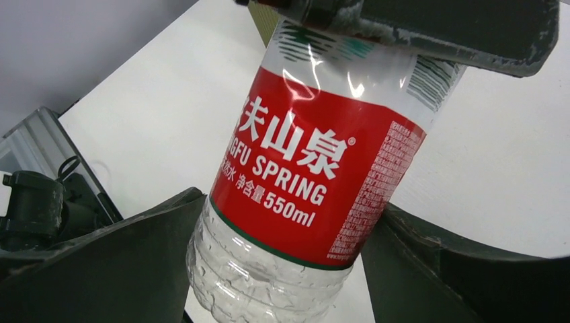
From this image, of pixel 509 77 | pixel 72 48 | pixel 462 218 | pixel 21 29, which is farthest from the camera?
pixel 72 48

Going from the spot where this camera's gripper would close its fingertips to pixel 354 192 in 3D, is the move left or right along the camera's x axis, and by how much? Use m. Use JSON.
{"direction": "right", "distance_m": 0.024}

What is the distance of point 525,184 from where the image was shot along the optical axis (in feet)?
1.16

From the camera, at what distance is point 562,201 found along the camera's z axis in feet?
1.11

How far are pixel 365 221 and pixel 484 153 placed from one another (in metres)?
0.37

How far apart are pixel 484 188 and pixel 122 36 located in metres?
0.68

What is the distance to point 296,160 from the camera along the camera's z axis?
0.08 metres

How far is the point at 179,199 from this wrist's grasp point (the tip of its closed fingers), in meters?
0.05

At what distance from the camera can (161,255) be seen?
96mm

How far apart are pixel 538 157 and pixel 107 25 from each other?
73.5cm

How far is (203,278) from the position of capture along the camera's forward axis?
97mm

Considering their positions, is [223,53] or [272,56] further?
[223,53]

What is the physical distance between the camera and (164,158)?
0.47 metres

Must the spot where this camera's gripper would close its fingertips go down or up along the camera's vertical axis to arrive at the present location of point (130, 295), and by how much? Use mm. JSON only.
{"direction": "down", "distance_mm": 18}

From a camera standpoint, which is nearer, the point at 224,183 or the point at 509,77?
the point at 224,183

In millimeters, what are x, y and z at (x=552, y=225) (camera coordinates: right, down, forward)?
(311, 75, 331)

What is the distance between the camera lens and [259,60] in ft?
1.66

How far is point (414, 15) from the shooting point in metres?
0.06

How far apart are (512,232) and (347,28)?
0.39m

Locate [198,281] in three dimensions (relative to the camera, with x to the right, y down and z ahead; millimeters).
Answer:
(-28, 41, 98)

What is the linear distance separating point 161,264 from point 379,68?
0.299 ft

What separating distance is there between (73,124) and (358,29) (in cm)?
62.8

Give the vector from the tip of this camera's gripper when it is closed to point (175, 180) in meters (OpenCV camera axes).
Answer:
(-0.165, 0.012, 0.301)

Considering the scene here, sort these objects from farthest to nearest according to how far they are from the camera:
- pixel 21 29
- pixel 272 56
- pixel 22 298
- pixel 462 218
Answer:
pixel 21 29
pixel 462 218
pixel 272 56
pixel 22 298

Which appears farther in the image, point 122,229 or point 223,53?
point 223,53

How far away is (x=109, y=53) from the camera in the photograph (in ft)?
1.92

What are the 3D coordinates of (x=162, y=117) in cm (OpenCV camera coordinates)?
(-20.9, -7.4, 50.1)
